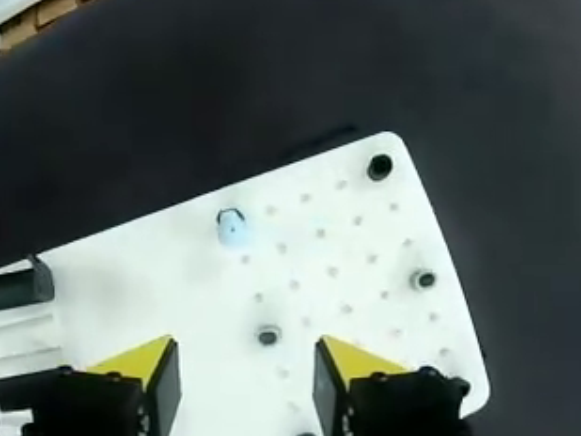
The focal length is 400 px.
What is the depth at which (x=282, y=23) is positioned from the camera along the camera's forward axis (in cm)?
23.4

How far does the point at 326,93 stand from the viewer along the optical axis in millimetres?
222

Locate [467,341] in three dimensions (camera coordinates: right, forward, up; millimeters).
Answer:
(93, 186, -64)

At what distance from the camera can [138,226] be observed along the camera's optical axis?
20.5 centimetres

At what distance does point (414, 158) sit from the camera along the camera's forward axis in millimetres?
212

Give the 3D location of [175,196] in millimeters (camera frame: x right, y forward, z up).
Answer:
(-63, 214, 12)

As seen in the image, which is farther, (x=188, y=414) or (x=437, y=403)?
(x=188, y=414)

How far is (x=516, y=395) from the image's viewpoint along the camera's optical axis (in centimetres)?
18.3

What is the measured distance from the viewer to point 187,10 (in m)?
0.241

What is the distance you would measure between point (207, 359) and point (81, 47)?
230 millimetres

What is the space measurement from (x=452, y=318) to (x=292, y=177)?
11.2 centimetres

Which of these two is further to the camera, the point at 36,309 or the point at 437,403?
the point at 36,309

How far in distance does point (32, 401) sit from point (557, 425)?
0.303m

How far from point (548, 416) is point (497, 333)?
0.229ft

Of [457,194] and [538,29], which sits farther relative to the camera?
[538,29]

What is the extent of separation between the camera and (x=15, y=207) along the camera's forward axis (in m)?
0.218

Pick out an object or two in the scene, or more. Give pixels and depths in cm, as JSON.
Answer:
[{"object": "white board", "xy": [367, 297], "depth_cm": 19.3}]

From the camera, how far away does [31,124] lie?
0.755 ft
